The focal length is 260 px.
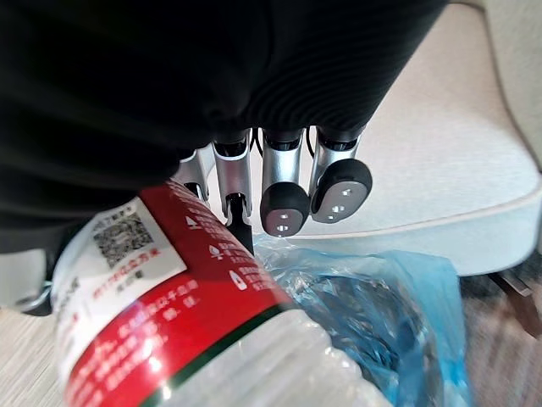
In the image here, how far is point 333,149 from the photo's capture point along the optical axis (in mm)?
102

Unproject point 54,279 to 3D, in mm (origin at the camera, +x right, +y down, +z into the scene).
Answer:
(-58, 18, 72)

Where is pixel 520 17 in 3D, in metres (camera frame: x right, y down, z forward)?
(0.219, -0.167, 0.208)

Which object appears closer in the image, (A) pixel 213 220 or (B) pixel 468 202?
(A) pixel 213 220

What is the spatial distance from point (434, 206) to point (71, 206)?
0.308 meters

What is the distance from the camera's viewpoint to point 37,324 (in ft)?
2.541

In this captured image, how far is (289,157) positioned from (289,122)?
0.108 feet

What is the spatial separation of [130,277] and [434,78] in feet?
1.158

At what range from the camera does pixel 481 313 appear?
44.7cm

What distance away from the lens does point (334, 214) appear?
0.414ft

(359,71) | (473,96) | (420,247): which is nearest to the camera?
(359,71)

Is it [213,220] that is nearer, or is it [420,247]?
[213,220]

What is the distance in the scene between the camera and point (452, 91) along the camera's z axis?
25.9cm

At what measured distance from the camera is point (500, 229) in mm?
269

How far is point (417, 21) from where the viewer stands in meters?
0.048

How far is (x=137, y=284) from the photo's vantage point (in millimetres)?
62

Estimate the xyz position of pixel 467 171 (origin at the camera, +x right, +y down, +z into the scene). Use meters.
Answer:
(0.198, -0.041, 0.248)

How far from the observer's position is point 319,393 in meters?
0.057

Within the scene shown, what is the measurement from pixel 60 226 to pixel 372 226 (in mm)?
302

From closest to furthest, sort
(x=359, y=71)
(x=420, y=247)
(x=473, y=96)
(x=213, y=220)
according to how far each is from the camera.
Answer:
(x=359, y=71) < (x=213, y=220) < (x=473, y=96) < (x=420, y=247)

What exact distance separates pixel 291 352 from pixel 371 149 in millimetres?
279

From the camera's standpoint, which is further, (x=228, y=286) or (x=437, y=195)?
(x=437, y=195)

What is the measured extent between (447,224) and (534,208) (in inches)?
2.98
